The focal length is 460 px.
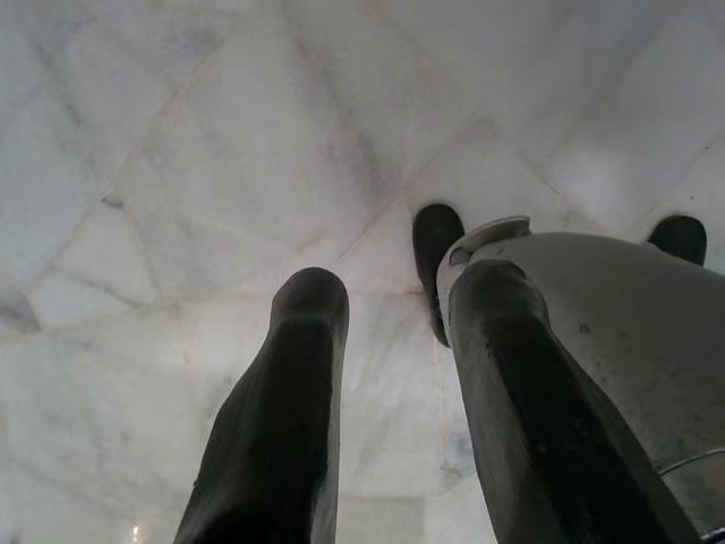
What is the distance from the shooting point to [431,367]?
0.609 metres

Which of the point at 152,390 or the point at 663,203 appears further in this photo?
the point at 152,390

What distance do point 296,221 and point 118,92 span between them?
0.911 ft

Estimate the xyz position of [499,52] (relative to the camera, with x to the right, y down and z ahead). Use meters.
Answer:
(0.157, -0.257, 0.536)

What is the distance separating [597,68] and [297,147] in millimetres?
370

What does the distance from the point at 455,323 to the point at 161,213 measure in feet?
1.919

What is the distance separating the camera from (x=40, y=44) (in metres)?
0.571

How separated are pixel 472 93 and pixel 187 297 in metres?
0.451

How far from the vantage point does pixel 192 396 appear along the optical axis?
0.641m

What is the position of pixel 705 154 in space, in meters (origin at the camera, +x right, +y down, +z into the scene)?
(0.406, -0.139, 0.543)

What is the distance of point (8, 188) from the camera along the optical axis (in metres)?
0.609

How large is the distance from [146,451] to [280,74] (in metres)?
0.559

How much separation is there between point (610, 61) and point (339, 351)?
58.8 centimetres

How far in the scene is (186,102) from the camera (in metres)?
0.570

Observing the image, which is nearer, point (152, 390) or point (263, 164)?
point (263, 164)

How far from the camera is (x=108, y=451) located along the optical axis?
0.667m

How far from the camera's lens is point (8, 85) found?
1.914ft

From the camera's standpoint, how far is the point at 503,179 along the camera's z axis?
0.561 metres

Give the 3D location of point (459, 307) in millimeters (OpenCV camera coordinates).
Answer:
(19, 8, 93)

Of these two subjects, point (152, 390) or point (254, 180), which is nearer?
point (254, 180)

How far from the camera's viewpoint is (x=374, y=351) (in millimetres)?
611
